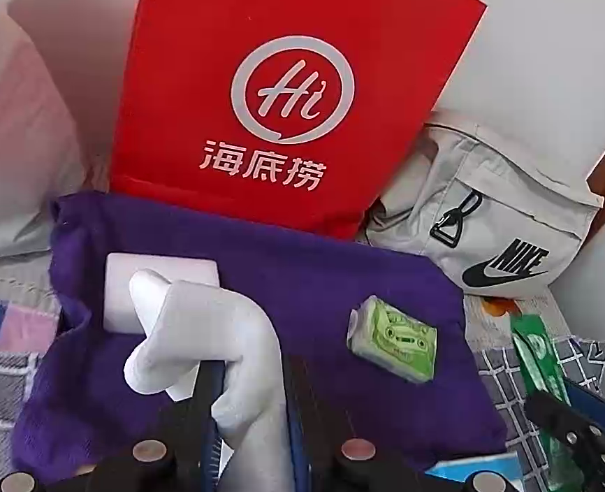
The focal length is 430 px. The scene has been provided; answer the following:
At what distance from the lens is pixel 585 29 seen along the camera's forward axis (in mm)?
416

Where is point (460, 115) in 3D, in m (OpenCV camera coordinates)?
(0.150, -0.121, 0.372)

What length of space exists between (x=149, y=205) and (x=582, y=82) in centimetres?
57.7

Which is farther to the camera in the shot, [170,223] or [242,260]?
[242,260]

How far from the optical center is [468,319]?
455 mm

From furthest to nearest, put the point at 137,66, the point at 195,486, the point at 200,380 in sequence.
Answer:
1. the point at 137,66
2. the point at 200,380
3. the point at 195,486

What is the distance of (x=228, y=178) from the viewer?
0.324 metres

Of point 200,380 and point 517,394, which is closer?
point 200,380

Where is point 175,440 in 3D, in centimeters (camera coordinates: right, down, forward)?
(-2.5, 3.9, 7.7)

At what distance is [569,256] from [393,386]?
13.31 inches

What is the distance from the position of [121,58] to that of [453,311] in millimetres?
381

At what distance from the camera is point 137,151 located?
0.294 metres

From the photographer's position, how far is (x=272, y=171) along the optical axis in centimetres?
32.8

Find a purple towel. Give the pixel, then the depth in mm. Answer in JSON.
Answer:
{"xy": [277, 263], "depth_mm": 367}

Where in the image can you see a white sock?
[236,368]

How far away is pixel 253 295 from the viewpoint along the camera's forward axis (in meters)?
0.342

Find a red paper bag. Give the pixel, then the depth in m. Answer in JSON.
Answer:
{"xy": [285, 68], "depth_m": 0.265}

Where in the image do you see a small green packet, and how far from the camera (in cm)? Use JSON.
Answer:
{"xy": [391, 338], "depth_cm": 34.6}

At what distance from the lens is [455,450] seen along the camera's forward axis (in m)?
0.300

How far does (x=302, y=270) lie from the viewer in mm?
377

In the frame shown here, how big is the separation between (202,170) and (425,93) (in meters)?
0.179
